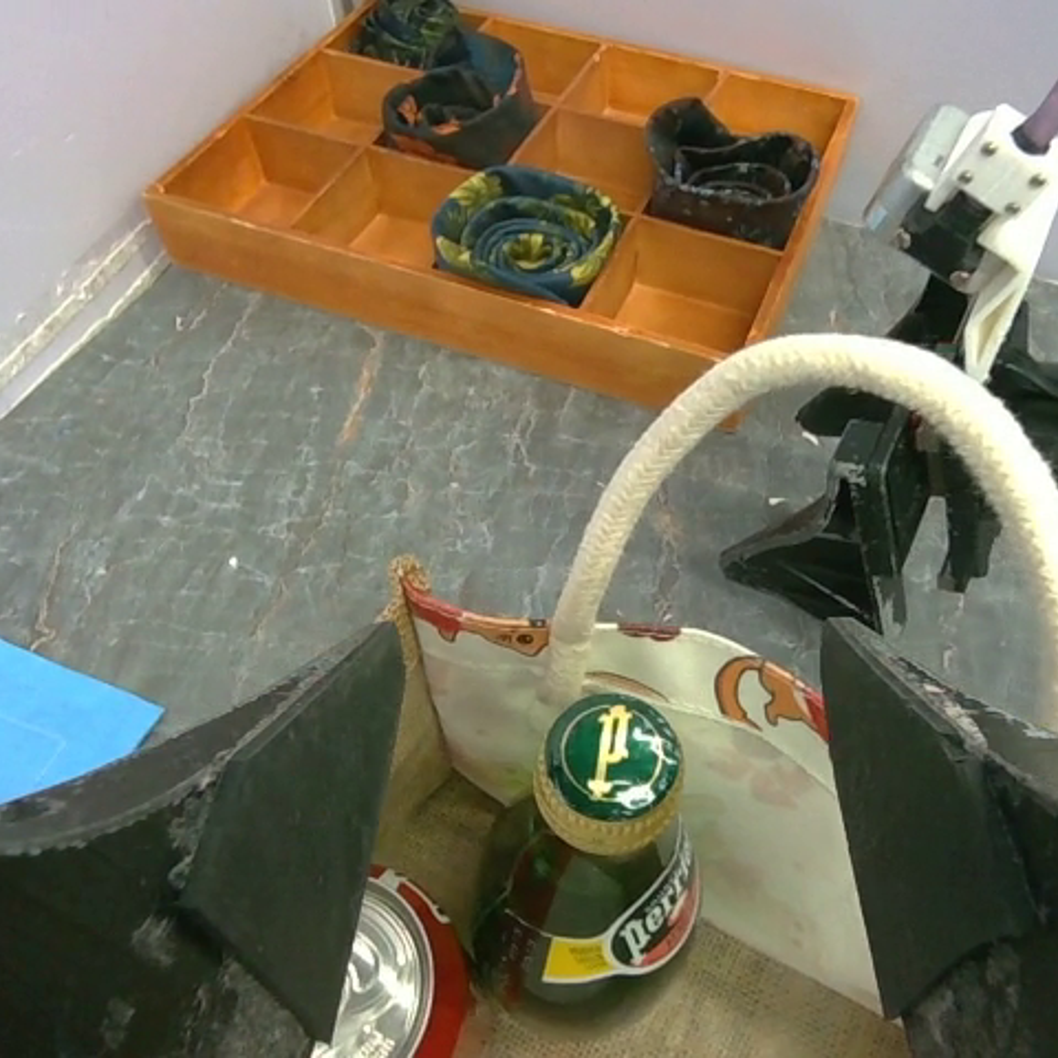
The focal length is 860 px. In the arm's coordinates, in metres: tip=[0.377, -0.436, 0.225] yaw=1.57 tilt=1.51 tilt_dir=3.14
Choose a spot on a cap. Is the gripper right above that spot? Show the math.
Cap: at (611, 759)
Spot straight below the gripper: (608, 687)
Error right in the picture ≈ 0.001 m
Error up in the picture ≈ -0.015 m
Picture right, in the arm's axes = (cos(yaw), sin(yaw)) = (cos(1.57), sin(1.57)) = (0.001, 1.000)
Picture up, in the arm's axes = (-sin(yaw), cos(yaw)) = (-1.000, 0.001)
Move = error right × picture right + error up × picture up = 0.001 × (0.001, 1.000) + (-0.015) × (-1.000, 0.001) = (0.015, 0.001) m
Target = tip + move = (0.377, -0.436) + (0.015, 0.001) = (0.392, -0.435) m
Distance to move = √(0.015² + 0.001²) = 0.015 m
Lined up (within 0.02 m)? 0.015 < 0.02, so yes
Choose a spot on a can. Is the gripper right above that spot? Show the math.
Can: at (411, 1003)
Spot straight below the gripper: (608, 687)
Error right in the picture ≈ -0.046 m
Error up in the picture ≈ -0.045 m
Picture right, in the arm's axes = (cos(yaw), sin(yaw)) = (cos(1.57), sin(1.57)) = (0.001, 1.000)
Picture up, in the arm's axes = (-sin(yaw), cos(yaw)) = (-1.000, 0.001)
Move = error right × picture right + error up × picture up = -0.046 × (0.001, 1.000) + (-0.045) × (-1.000, 0.001) = (0.045, -0.046) m
Target = tip + move = (0.377, -0.436) + (0.045, -0.046) = (0.422, -0.482) m
Distance to move = √(0.045² + (-0.046)²) = 0.064 m
Lined up (within 0.02 m)? 0.064 ≥ 0.02, so no
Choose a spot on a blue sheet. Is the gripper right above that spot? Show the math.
Blue sheet: at (3, 726)
Spot straight below the gripper: (608, 687)
Error right in the picture ≈ -0.241 m
Error up in the picture ≈ 0.065 m (as if seen from straight overhead; perspective puts the point's pixel below the landing spot)
Picture right, in the arm's axes = (cos(yaw), sin(yaw)) = (cos(1.57), sin(1.57)) = (0.001, 1.000)
Picture up, in the arm's axes = (-sin(yaw), cos(yaw)) = (-1.000, 0.001)
Move = error right × picture right + error up × picture up = -0.241 × (0.001, 1.000) + 0.065 × (-1.000, 0.001) = (-0.065, -0.241) m
Target = tip + move = (0.377, -0.436) + (-0.065, -0.241) = (0.312, -0.677) m
Distance to move = √((-0.065)² + (-0.241)²) = 0.250 m
Lined up (within 0.02 m)? 0.250 ≥ 0.02, so no
